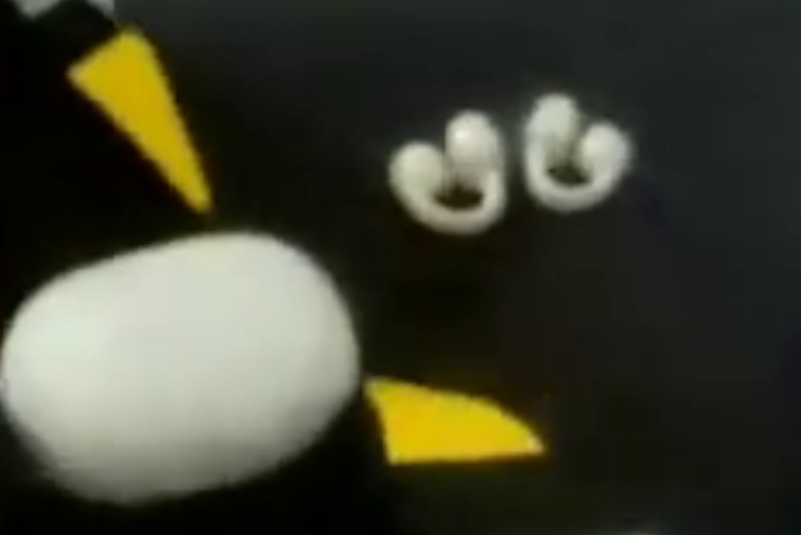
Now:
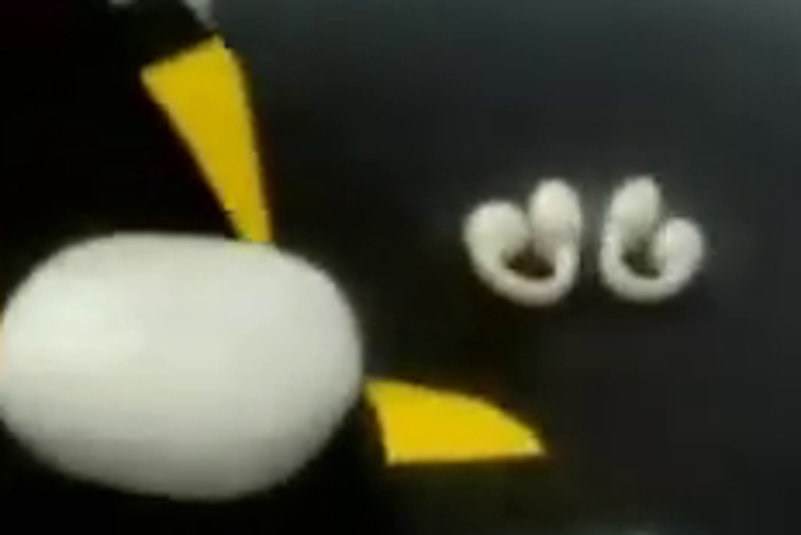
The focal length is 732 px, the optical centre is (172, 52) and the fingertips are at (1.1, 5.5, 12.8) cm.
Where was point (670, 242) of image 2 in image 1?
[594, 149]
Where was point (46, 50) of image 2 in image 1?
out of view
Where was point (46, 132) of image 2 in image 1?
out of view
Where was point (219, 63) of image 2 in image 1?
[136, 53]
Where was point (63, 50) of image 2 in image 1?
out of view
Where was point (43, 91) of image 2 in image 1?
out of view
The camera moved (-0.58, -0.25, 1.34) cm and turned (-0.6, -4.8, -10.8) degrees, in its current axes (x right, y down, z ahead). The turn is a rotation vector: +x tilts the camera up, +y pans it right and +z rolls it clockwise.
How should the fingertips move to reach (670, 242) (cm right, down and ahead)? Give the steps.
In image 1: (594, 149)
Lens distortion: too large to triangulate
Depth ≈ 13.7 cm
Right of the camera ≈ 11.6 cm
Down from the camera ≈ 4.4 cm
From the fingertips = (right, down, depth) − fingertips = (11.6, 4.4, 13.7) − (1.1, 5.5, 12.8) = (10.5, -1.1, 0.9) cm
Between the fingers? no
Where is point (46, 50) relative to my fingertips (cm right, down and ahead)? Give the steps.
In image 1: out of view, so can't triangulate
Depth ≈ 18.7 cm
Right of the camera = (x − centre x) × depth / focal length = (46 − 172) × 18.7 / 732 = -3.2 cm
Down from the camera = (y − centre y) × depth / focal length = (50 − 52) × 18.7 / 732 = -0.1 cm
From the fingertips = (right, down, depth) − fingertips = (-3.2, -0.1, 18.7) − (1.1, 5.5, 12.8) = (-4.3, -5.6, 5.9) cm
Between the fingers? no
